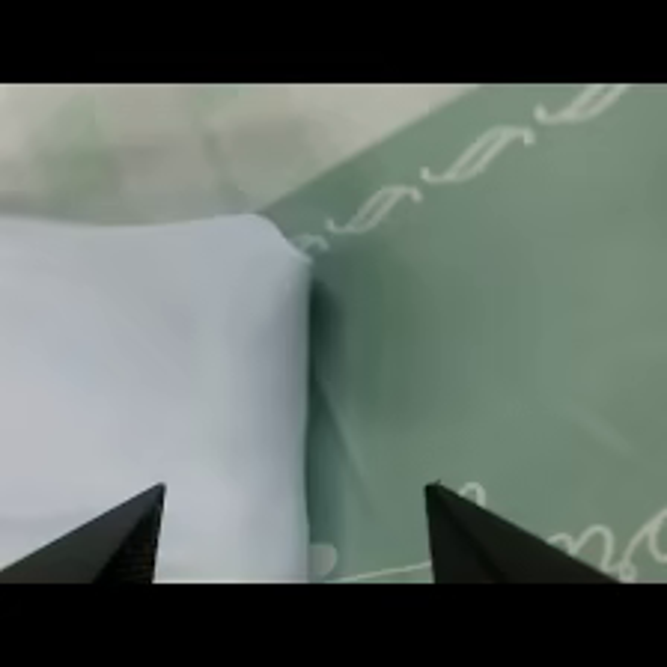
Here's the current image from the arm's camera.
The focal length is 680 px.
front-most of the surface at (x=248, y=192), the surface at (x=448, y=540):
the surface at (x=448, y=540)
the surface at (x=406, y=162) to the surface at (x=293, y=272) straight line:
54 millimeters
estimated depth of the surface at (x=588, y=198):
193 millimeters
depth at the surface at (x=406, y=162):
219 millimeters
